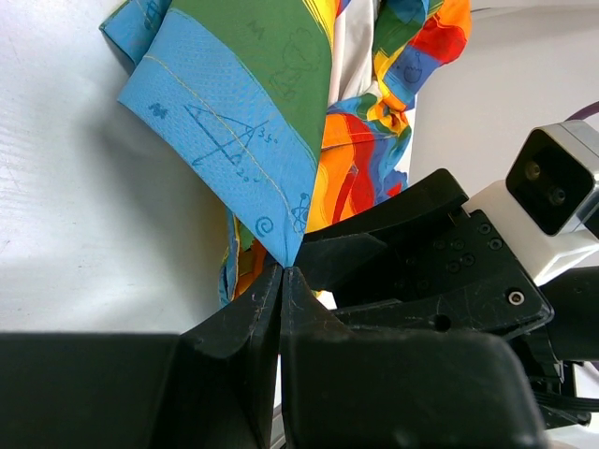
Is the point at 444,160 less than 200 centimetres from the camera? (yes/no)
Yes
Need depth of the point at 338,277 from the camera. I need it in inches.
8.1 inches
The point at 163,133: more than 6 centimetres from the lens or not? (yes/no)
Yes
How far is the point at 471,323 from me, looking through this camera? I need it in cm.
15.6 centimetres
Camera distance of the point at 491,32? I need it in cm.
78.8 centimetres
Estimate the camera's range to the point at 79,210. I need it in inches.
5.6 inches
